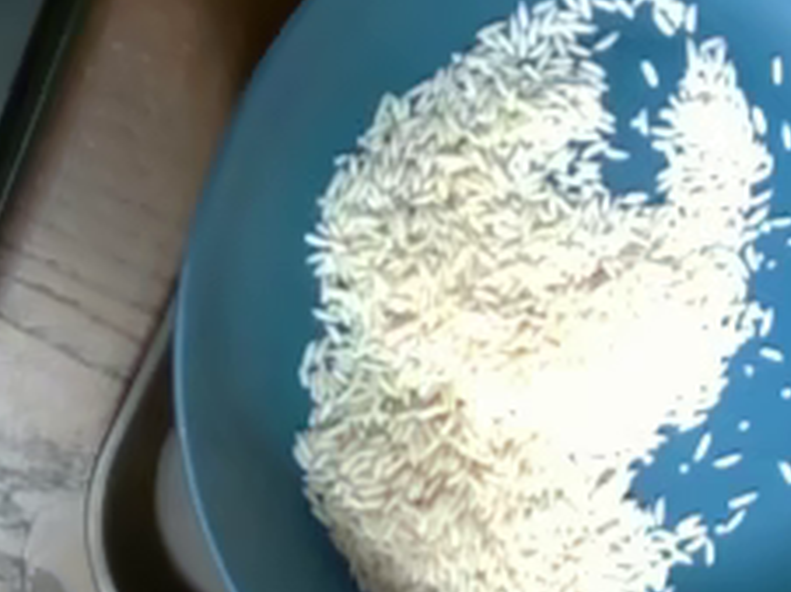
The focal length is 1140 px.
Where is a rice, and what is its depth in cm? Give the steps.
Position in the image: (537, 383)
Opposite edges: (317, 273), (726, 383)
Span in the image = √((726 - 317)² + (383 - 273)²) = 424 px
Actual span ≈ 9.8 cm
Depth = focal length · actual span / span in the image = 1140 · 9.8 / 424 = 26.3 cm
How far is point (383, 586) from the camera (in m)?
0.25
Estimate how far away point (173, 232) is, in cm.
24.4
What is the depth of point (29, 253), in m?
0.24
